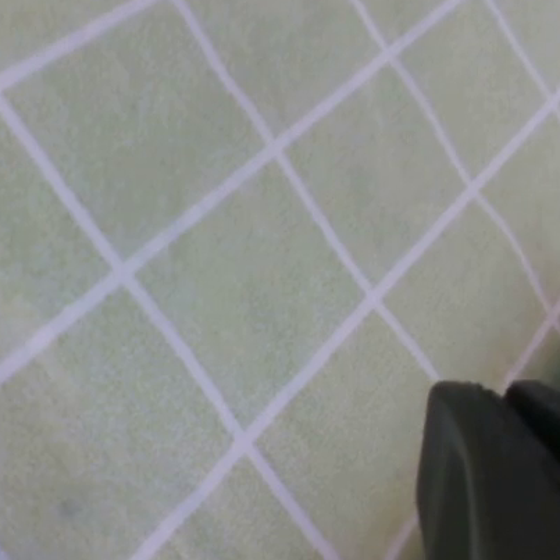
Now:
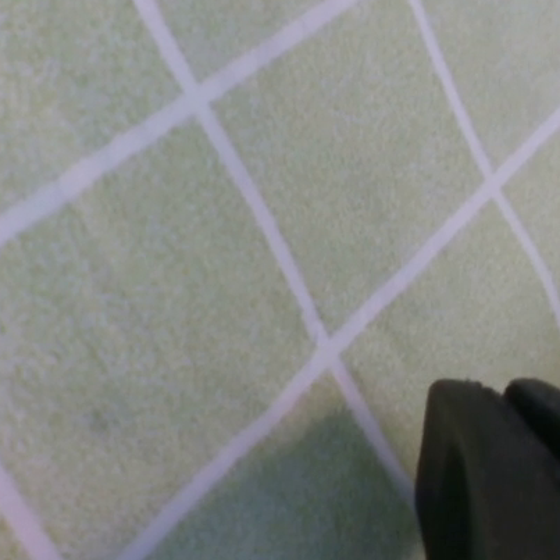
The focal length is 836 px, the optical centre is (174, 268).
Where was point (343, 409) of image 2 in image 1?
[260, 483]
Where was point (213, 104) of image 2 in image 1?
[136, 274]
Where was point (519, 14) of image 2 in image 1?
[383, 165]
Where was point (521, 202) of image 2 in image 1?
[401, 308]
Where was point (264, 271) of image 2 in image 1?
[185, 388]
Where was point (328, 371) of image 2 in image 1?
[245, 456]
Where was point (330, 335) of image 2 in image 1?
[244, 429]
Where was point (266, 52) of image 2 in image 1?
[173, 231]
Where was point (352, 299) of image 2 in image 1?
[259, 400]
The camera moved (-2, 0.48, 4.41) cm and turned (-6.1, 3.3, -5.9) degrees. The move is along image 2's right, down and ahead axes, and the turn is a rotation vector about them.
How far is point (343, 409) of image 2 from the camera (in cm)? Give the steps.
In image 1: (260, 483)
Lens distortion: small
Corrected for the turn = (260, 483) rotated by (6.1, -3.3, 5.9) degrees = (193, 395)
Shift in x = 193 - 343 = -150 px
Pixels from centre = 193 - 174 = 19 px
Depth = (focal length * move right - pixels from centre * move ahead) / shift = (836 * (-2) - 19 * 4.41) / (-150) = (-1672 - 83.79) / (-150) = -1755.79 / (-150) = 11.7 cm
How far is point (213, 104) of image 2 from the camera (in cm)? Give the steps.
In image 1: (136, 274)
Lens distortion: small
Corrected for the turn = (136, 274) rotated by (6.1, -3.3, 5.9) degrees = (91, 178)
Shift in x = 91 - 213 = -122 px
Pixels from centre = 91 - 174 = -83 px
Depth = (focal length * move right - pixels from centre * move ahead) / shift = (836 * (-2) - (-83) * 4.41) / (-122) = (-1672 - (-366.03)) / (-122) = -1305.97 / (-122) = 10.7 cm
